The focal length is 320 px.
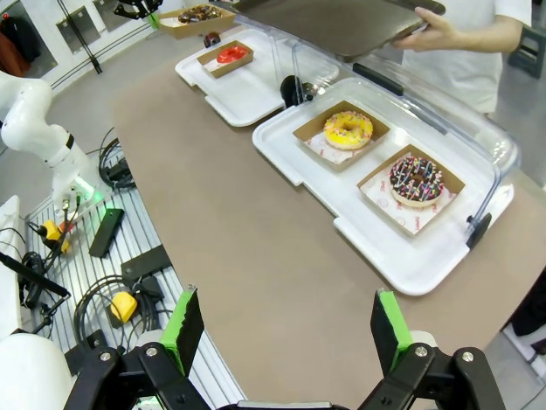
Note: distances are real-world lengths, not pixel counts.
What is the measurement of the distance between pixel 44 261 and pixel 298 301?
2.537ft

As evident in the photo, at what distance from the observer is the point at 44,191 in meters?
2.123

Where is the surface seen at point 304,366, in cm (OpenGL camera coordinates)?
(4.3, -22.1, -39.4)

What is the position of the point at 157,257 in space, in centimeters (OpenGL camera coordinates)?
(-27.3, -12.3, -70.9)

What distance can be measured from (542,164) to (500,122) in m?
0.407

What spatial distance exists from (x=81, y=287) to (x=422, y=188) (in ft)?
2.706

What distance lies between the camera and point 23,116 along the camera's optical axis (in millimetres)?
593

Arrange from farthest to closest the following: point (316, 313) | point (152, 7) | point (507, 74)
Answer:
point (507, 74)
point (152, 7)
point (316, 313)

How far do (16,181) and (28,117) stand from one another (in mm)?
2590

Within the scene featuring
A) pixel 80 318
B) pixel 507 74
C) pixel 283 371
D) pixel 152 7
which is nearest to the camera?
pixel 283 371

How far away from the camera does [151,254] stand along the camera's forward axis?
71.7cm

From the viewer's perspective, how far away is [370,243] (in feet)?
1.546

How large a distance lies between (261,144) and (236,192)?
4.29 inches

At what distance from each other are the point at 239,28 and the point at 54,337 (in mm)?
1164

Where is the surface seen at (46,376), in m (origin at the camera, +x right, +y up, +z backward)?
(-0.237, -0.179, -0.235)

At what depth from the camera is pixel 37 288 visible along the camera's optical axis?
0.720 m

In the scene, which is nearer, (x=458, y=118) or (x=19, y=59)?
(x=458, y=118)

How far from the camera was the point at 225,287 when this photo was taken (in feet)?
1.603

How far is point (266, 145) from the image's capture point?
61.9 cm

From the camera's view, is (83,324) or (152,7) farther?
(83,324)

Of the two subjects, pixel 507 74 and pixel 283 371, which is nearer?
pixel 283 371

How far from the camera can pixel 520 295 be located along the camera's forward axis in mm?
371

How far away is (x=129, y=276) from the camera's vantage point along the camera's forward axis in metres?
0.687
